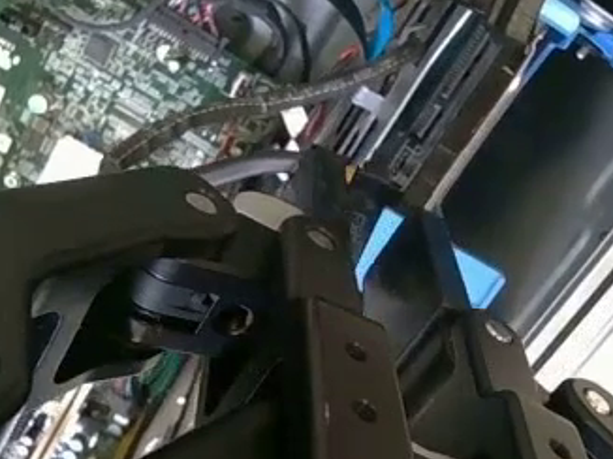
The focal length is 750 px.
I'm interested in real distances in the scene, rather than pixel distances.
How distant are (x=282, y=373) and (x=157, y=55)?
0.881ft

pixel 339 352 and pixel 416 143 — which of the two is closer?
pixel 339 352

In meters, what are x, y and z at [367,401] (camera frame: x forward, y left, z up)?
(0.085, -0.007, -0.020)

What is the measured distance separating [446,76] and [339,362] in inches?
5.22

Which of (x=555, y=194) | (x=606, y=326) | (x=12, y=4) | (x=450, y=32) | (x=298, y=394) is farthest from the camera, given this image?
(x=606, y=326)

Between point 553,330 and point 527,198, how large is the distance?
0.068 metres

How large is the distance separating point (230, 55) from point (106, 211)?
244 mm

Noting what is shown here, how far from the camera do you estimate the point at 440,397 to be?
0.117 m

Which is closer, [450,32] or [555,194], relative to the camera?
[450,32]

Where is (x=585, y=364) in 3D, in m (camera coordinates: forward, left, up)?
(0.403, -0.155, -0.074)

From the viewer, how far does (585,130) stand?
258 millimetres

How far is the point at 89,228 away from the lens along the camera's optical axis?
9.5 centimetres

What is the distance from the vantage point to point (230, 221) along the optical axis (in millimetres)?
114

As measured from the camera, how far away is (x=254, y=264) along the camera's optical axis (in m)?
0.115

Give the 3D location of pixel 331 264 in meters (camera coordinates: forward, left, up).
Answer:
(0.115, -0.004, -0.005)

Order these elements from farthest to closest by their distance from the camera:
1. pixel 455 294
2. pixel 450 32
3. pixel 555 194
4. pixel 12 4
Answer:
pixel 12 4, pixel 555 194, pixel 450 32, pixel 455 294

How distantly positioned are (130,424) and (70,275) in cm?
32.0

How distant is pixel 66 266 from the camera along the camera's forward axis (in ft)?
0.290

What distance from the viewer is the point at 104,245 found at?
94 mm

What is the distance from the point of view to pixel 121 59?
33.7cm

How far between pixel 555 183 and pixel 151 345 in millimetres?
186

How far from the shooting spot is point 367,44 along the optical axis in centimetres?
24.8
